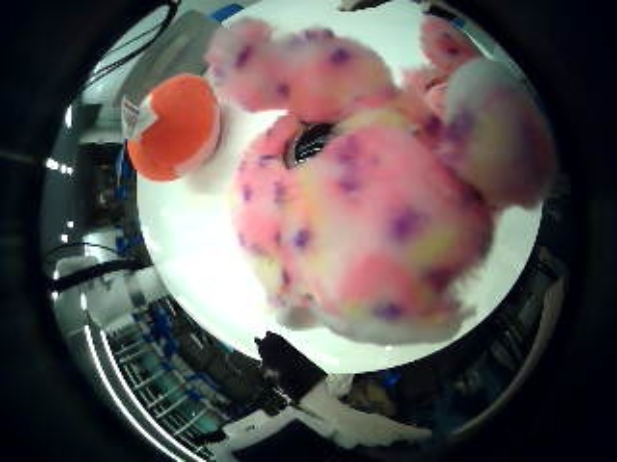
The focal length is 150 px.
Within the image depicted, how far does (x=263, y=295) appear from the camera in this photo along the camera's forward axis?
13.5 centimetres

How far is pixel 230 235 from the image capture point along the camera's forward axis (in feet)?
0.47

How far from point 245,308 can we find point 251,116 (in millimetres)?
209

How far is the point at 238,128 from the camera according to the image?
0.402 feet

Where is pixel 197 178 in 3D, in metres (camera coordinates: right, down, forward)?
(-0.141, -0.064, 0.155)

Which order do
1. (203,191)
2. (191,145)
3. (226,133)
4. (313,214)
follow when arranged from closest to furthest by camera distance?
(313,214) < (191,145) < (226,133) < (203,191)

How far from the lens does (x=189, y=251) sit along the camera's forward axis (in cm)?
17.9

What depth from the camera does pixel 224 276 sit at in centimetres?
15.4

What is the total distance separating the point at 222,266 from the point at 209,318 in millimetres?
130

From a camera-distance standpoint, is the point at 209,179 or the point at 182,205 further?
the point at 182,205

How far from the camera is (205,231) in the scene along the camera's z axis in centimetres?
15.9

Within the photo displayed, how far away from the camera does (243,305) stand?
5.84 inches

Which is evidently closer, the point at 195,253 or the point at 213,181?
the point at 213,181

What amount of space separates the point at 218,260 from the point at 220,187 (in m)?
0.09

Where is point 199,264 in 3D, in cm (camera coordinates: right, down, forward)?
(-15.0, 5.3, 17.2)

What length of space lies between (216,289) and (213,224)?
8.9 cm

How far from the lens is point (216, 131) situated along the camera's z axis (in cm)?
11.9

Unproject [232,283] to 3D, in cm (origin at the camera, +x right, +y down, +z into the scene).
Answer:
(-8.5, 6.6, 15.1)

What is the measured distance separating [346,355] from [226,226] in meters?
0.18

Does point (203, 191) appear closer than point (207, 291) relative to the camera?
Yes

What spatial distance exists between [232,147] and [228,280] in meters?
0.15

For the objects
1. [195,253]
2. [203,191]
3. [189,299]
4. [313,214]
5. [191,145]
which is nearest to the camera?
[313,214]

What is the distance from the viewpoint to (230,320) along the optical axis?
164mm
